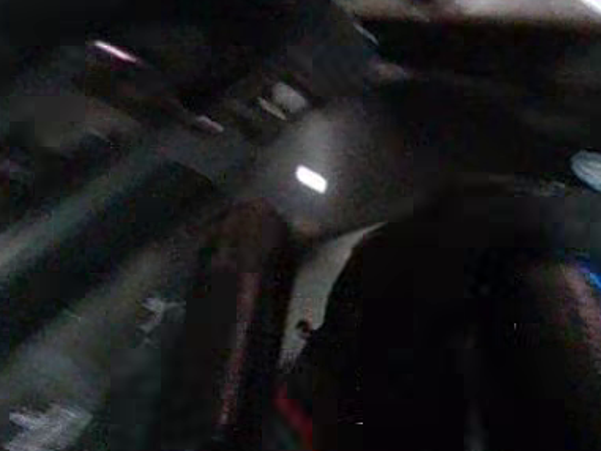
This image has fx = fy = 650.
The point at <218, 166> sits 37.4 cm from the camera.
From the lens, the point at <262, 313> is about 7.6 cm away.
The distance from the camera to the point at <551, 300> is 7.2 cm.
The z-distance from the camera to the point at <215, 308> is 7.3 cm.
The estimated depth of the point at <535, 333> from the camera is 7.0 cm.
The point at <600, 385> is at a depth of 6.3 cm.
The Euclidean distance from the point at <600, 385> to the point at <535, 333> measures 0.9 cm.
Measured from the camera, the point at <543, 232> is 8.1 cm away.
